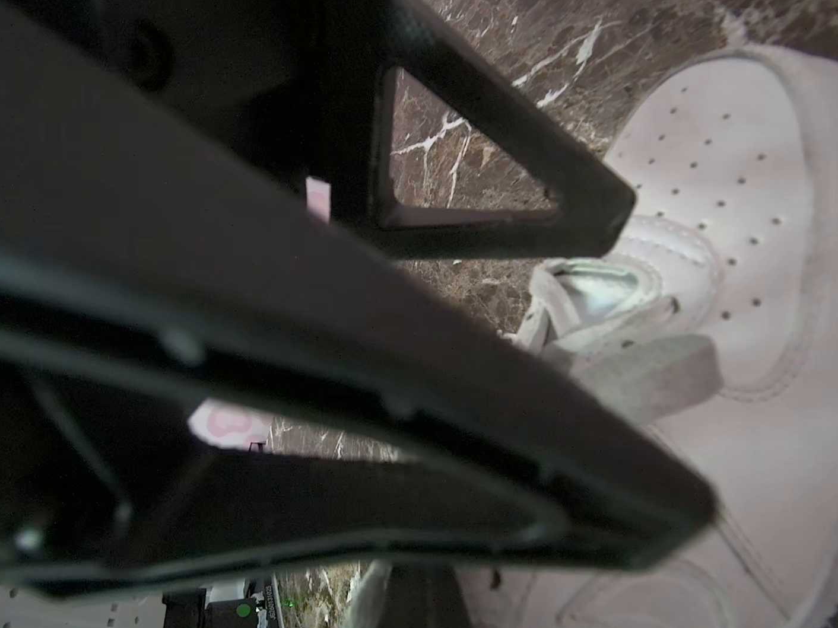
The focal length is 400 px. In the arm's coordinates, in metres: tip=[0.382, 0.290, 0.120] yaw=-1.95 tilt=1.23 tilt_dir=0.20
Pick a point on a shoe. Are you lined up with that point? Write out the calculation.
Shoe: pixel (769, 305)
Spot straight below the gripper: (661, 543)
Error right in the picture: about 0.065 m
Error up in the picture: about 0.052 m
Picture right, in the arm's axes = (cos(yaw), sin(yaw)) = (cos(-1.95), sin(-1.95)) = (-0.370, -0.929)
Picture up, in the arm's axes = (-sin(yaw), cos(yaw)) = (0.929, -0.370)
Move = error right * picture right + error up * picture up = 0.065 * (-0.370, -0.929) + 0.052 * (0.929, -0.370) = (0.024, -0.080) m
Goal = tip + move = (0.382, 0.290) + (0.024, -0.080) = (0.406, 0.210) m
Length of the move = sqrt(0.024^2 + (-0.080)^2) = 0.084 m
Lined up (within 0.02 m)? 0.084 >= 0.02, so no
